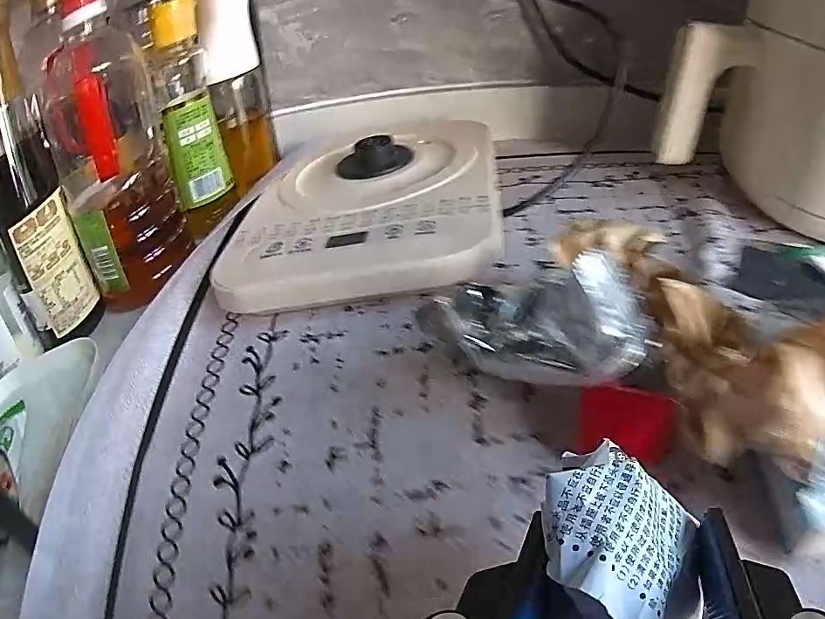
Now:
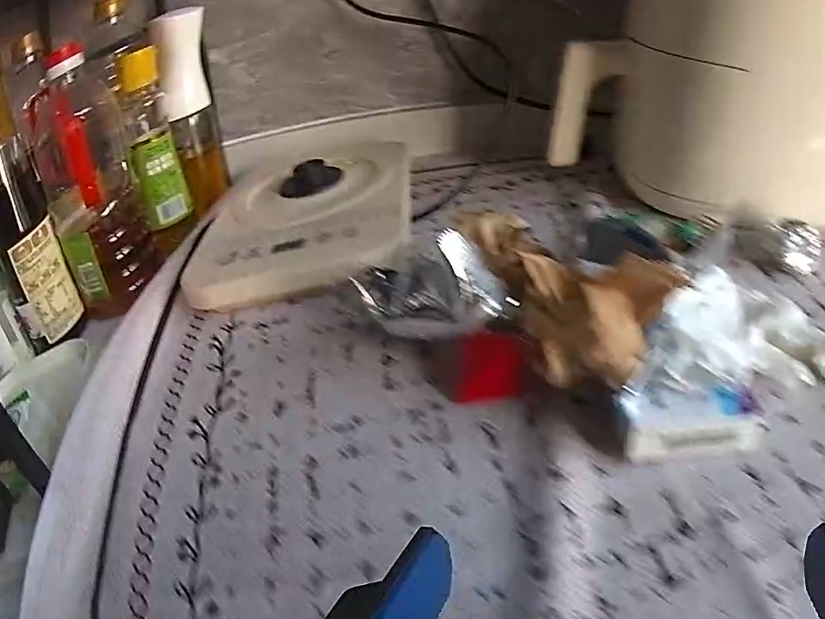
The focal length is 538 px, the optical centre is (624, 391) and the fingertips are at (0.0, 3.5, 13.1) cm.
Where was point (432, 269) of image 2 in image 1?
[549, 295]
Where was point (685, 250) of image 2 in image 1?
out of view
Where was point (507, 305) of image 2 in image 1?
[650, 350]
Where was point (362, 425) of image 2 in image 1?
[446, 493]
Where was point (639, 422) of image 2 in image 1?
[822, 521]
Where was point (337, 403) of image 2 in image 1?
[411, 458]
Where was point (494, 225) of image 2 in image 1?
[623, 239]
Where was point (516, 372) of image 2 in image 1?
[662, 443]
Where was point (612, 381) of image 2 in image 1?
[783, 462]
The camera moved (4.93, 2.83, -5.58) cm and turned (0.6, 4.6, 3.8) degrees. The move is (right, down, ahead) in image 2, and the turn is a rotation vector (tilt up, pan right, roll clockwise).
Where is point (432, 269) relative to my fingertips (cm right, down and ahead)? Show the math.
Same point in image 1: (549, 295)
Lens distortion: too large to triangulate
Estimated depth: about 22.9 cm
Right of the camera: about -8.7 cm
Down from the camera: about -5.5 cm
From the fingertips = (right, down, depth) - fingertips = (-8.7, -5.5, 22.9) - (0.0, 3.5, 13.1) = (-8.7, -9.0, 9.8) cm
Between the fingers? no
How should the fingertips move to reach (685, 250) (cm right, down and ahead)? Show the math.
Same point in image 1: out of view, so can't triangulate
Estimated depth: about 26.1 cm
Right of the camera: about 3.1 cm
Down from the camera: about -7.0 cm
From the fingertips = (right, down, depth) - fingertips = (3.1, -7.0, 26.1) - (0.0, 3.5, 13.1) = (3.1, -10.5, 13.0) cm
Between the fingers? no
